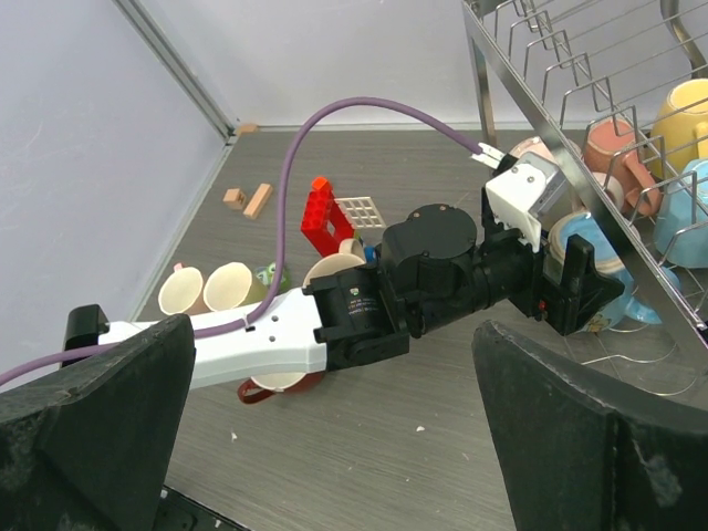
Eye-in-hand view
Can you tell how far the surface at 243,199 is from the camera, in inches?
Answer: Measured from the camera, the surface at 243,199 is 37.3 inches away.
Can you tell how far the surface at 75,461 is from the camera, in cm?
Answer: The camera is separated from the surface at 75,461 by 8.2 centimeters.
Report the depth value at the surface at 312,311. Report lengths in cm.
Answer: From the lens, the surface at 312,311 is about 39.8 centimeters away.
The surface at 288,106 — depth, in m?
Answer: The z-distance from the camera to the surface at 288,106 is 1.003 meters.
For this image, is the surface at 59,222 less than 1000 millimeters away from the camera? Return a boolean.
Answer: true
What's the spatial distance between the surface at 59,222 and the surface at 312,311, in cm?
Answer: The segment joining the surface at 59,222 and the surface at 312,311 has a length of 66.8 centimeters.
